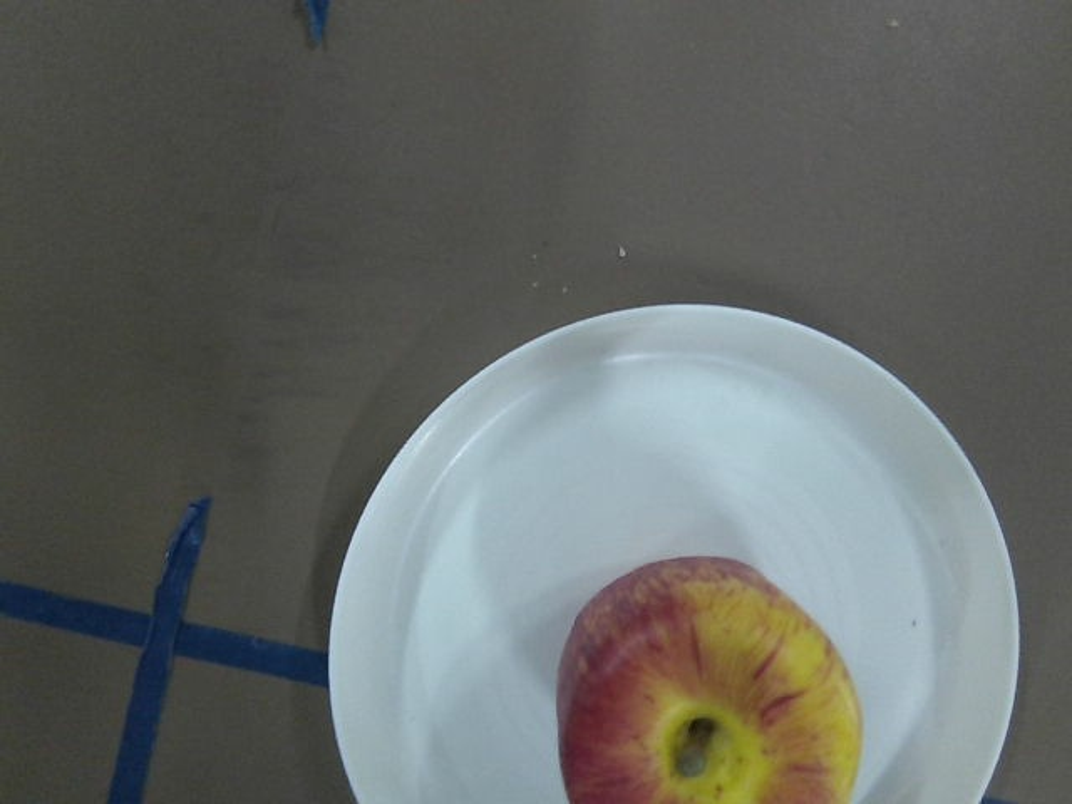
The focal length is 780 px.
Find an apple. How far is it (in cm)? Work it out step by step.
Pixel: (706, 690)
Opposite edges: (558, 680), (850, 680)
Span in the image = 850 - 558 = 292 px
Physical span ≈ 6.9 cm
Distance = focal length * physical span / span in the image = 780 * 6.9 / 292 = 18.4 cm
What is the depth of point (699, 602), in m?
0.181
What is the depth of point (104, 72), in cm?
21.6
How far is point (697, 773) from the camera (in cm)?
17.1
